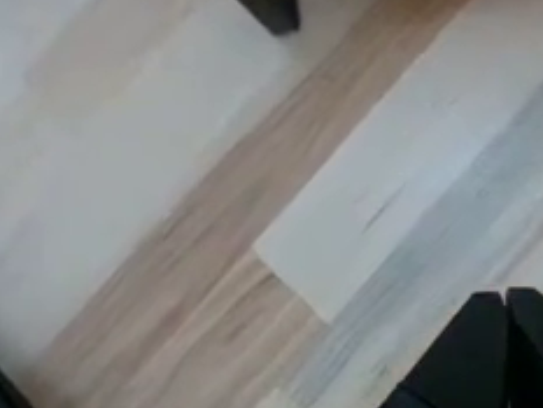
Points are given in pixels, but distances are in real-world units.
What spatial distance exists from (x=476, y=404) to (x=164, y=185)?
10.30 inches

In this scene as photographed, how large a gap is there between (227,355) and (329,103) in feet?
0.34

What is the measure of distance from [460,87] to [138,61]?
0.14 meters

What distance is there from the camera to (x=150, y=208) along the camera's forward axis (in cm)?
32.1

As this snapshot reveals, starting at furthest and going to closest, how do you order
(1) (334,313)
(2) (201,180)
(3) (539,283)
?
(2) (201,180) → (1) (334,313) → (3) (539,283)

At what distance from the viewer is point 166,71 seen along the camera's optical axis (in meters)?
0.33

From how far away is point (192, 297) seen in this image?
30.9 cm

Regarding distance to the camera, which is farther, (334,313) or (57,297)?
(57,297)

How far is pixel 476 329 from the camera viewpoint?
3.41 inches

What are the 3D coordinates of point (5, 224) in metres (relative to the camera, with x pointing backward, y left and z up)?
(-0.344, 0.108, -0.009)

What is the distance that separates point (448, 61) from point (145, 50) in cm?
12.9

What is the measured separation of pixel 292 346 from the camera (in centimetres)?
29.1

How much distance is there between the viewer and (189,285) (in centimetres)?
31.0

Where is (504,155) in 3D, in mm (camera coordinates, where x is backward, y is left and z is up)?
(-273, -87, 18)

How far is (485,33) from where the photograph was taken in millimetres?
282

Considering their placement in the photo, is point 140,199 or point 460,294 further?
point 140,199

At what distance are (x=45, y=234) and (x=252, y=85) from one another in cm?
10.6

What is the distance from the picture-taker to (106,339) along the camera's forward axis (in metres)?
0.32

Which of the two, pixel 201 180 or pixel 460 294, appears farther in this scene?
pixel 201 180

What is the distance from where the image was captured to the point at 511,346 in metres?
0.08

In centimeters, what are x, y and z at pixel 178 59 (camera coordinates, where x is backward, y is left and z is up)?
(-32.8, 3.7, 6.0)

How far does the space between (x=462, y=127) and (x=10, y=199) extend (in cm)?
19.2

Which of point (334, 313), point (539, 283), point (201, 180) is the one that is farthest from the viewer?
point (201, 180)
